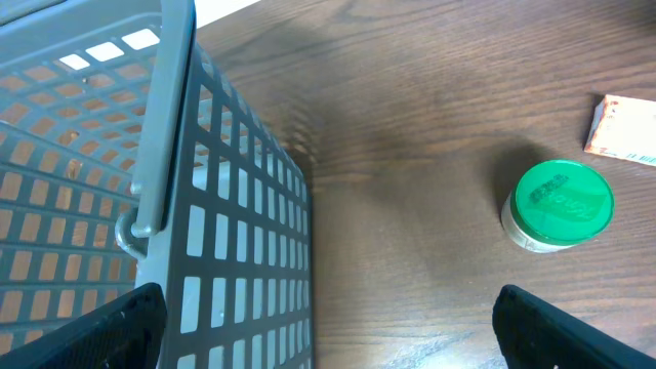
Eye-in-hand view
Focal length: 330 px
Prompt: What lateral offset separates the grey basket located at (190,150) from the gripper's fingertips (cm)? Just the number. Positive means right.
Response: -6.8

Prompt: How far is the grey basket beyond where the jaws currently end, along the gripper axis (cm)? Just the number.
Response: 8.3

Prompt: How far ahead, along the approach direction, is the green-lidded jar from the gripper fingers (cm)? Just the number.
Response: 14.7

